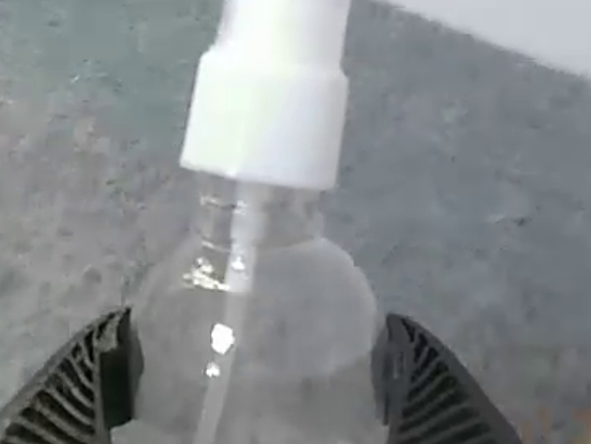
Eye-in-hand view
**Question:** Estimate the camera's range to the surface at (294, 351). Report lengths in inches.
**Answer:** The surface at (294, 351) appears at a camera distance of 4.9in.

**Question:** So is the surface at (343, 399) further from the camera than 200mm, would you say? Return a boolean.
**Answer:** false

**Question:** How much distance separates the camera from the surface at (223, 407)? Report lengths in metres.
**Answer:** The camera sees the surface at (223, 407) at a depth of 0.125m.

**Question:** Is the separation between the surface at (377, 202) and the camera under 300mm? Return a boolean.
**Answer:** false

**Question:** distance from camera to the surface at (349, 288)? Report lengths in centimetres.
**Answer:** The distance from the camera to the surface at (349, 288) is 12.8cm.

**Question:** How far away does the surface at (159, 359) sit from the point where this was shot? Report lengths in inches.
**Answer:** Relative to the camera, the surface at (159, 359) sits at a depth of 4.9in.

